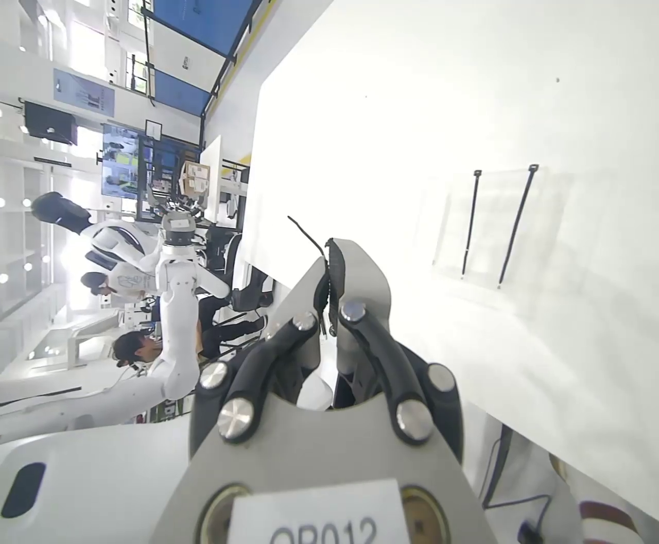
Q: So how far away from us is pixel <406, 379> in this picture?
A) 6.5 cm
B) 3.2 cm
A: A)
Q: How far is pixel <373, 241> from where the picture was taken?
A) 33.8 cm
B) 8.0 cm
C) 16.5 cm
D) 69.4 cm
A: A)
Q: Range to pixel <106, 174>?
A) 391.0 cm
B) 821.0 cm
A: A)
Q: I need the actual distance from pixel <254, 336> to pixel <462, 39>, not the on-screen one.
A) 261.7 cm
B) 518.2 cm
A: A)
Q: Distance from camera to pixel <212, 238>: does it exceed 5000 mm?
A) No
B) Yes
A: A)
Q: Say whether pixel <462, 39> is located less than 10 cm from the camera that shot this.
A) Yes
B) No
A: B)
